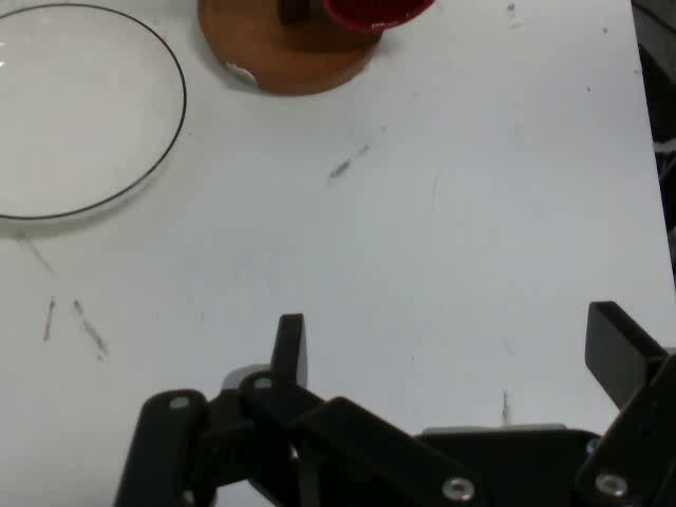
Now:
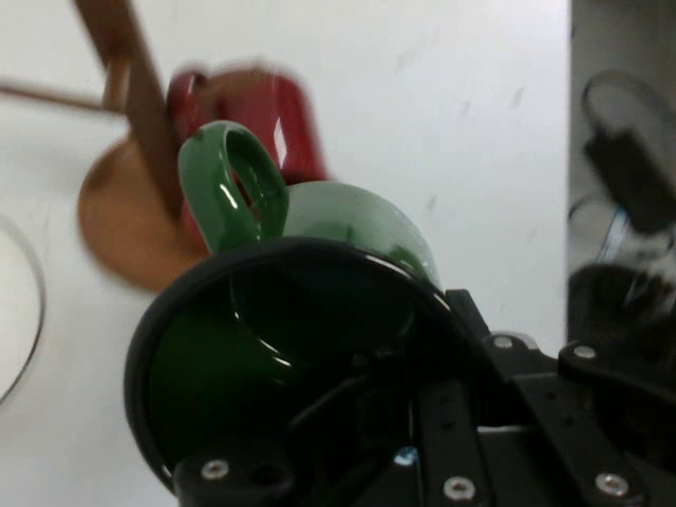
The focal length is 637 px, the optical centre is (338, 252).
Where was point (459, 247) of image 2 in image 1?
[545, 42]
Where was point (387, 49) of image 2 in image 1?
out of view
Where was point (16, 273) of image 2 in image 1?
[150, 75]
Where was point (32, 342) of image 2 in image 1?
[175, 129]
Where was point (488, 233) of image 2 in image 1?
[568, 30]
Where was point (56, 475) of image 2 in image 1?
[215, 232]
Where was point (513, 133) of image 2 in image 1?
out of view
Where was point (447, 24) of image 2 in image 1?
out of view
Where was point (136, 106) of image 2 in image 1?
out of view
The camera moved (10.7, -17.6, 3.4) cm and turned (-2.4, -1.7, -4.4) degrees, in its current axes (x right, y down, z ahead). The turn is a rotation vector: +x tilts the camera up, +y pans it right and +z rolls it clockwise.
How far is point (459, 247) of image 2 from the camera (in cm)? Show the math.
Same point in image 1: (545, 42)
Lens distortion: small
With the camera's turn undone = (545, 42) rotated by (2.4, 1.7, 4.4) degrees = (586, 27)
Disparity in y = 27 − 247 = -220 px
Pixels from centre = 27 − 252 = -225 px
Depth = (focal length × move down − pixels from centre × move ahead) ÷ disparity = (637 × (-17.6) − (-225) × 3.4) ÷ (-220) = (-11211.2 − (-765)) ÷ (-220) = -10446.2 ÷ (-220) = 47.5 cm
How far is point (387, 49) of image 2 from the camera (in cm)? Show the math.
Same point in image 1: out of view, so can't triangulate
Depth ≈ 54.7 cm
